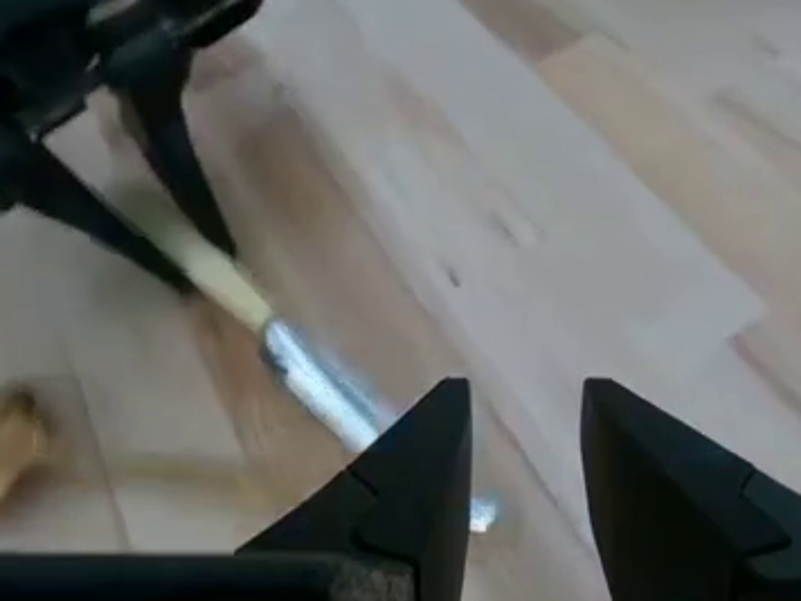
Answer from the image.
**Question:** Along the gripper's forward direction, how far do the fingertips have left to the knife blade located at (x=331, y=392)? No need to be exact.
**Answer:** 13 cm from the fingertips.

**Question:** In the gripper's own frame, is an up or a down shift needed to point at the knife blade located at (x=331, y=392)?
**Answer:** Move the gripper down.

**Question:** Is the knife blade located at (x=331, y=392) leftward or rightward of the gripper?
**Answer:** Left, judging by the image.

